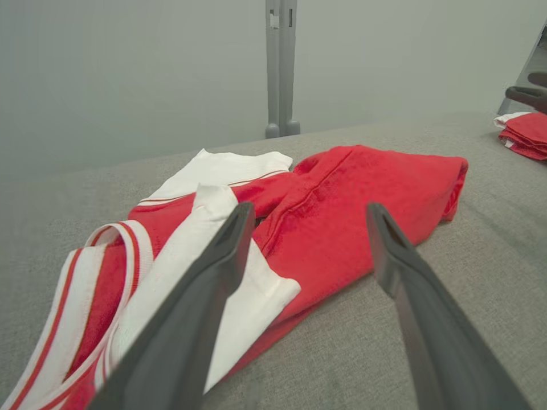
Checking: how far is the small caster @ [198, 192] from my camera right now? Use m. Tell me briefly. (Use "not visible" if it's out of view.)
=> not visible
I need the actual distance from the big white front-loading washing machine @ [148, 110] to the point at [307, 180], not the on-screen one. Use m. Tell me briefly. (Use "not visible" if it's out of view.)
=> not visible
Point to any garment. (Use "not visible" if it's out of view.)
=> [335, 211]
